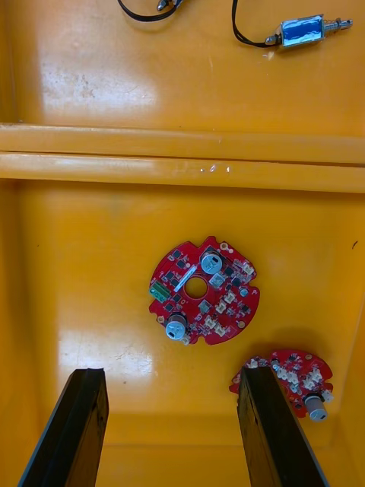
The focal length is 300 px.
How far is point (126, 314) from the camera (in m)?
0.27
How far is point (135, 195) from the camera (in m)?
0.24
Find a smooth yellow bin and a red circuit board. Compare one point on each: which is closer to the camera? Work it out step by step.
Smooth yellow bin: pixel (104, 146), depth ≈ 17.1 cm
Red circuit board: pixel (228, 301), depth ≈ 25.1 cm
Compare the depths: 17.1 < 25.1
Closer: smooth yellow bin
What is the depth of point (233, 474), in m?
0.29
